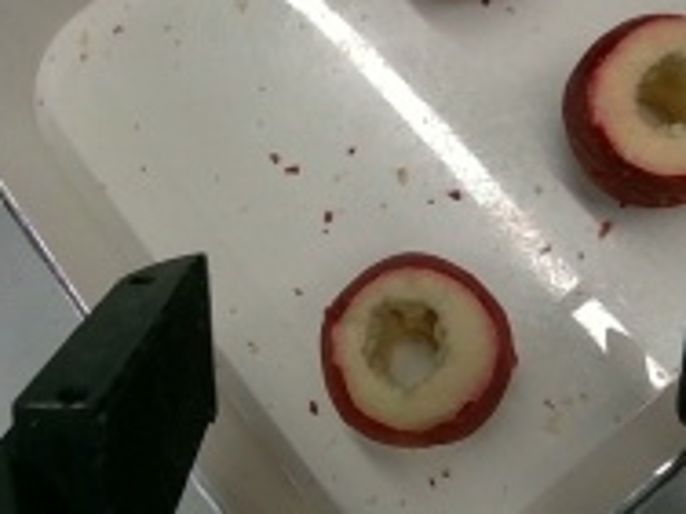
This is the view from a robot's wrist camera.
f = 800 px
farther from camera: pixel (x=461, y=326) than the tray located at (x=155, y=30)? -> no
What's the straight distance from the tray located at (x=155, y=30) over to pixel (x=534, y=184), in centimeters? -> 8.4 centimeters
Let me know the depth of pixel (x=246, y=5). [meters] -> 0.163 meters
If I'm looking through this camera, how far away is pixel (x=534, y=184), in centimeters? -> 14.2 centimeters
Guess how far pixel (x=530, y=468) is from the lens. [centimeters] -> 13.1 centimeters
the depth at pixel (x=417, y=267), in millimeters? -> 122 millimeters
